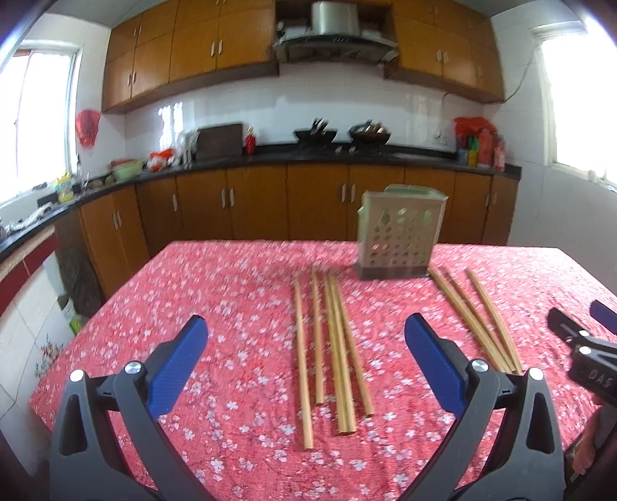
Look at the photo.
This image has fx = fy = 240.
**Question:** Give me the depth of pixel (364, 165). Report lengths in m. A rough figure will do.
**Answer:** 1.35 m

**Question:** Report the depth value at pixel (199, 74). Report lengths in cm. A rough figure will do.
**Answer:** 121 cm

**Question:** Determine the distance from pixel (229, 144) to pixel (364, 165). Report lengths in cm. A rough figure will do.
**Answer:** 111 cm

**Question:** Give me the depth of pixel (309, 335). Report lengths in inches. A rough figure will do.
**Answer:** 11 in

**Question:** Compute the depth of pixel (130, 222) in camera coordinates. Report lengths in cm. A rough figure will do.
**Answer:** 133 cm

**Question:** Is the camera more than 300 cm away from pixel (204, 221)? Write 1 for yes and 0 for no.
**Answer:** 0

